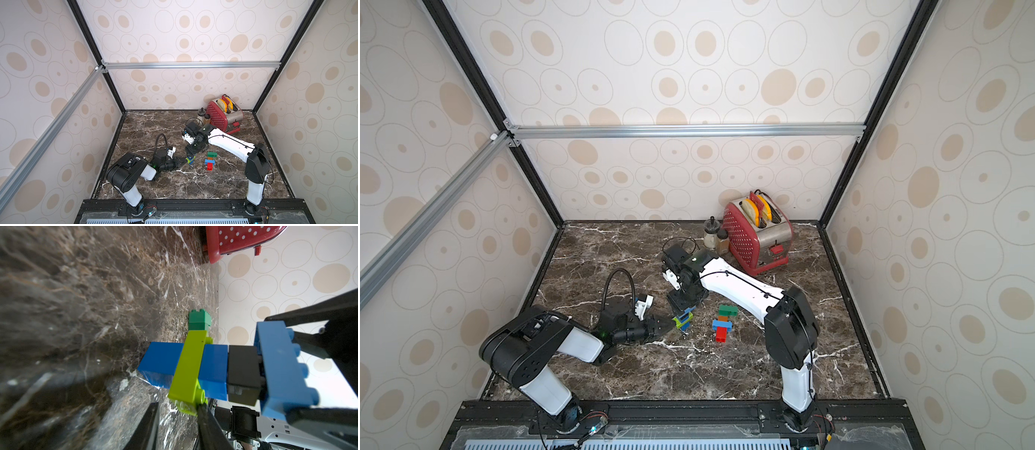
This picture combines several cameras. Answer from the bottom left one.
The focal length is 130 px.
Question: Along the gripper's forward direction, how far do the fingertips have left to the blue base brick at <160, 361> in inches?
Answer: The gripper's remaining advance to be level with the blue base brick at <160, 361> is 1.2in.

Question: On which side, left or right, of the fingers is the blue base brick at <160, 361>?
Answer: The side of the gripper that the blue base brick at <160, 361> is on is the left.

Question: vertical offset of the flat lime green plastic brick at <189, 367> from the tool axis in the gripper's own frame in inches?
Answer: Relative to where the jaws point in the wrist view, the flat lime green plastic brick at <189, 367> is 1.0in up.

Question: How far do I shift left or right to line up with the flat lime green plastic brick at <189, 367> in inches?
Answer: Laterally, the flat lime green plastic brick at <189, 367> lies away from the gripper tips by 0.4in to the right.

Question: what's the in-plane offset to the black-looking square brick at <244, 372> from the tool tip's line
Use inches.
Answer: Lining up the fingers on the black-looking square brick at <244, 372> means moving them 1.8in to the right and 1.2in up.

Question: the depth at the black-looking square brick at <244, 372> in inches?
Answer: From where the picture was taken, the black-looking square brick at <244, 372> is about 3.3in away.

Question: How much more forward travel do the fingers need to be level with the flat lime green plastic brick at <189, 367> in inches?
Answer: Depth-wise, along the approach, the flat lime green plastic brick at <189, 367> lies in front of the fingers by 0.6in.

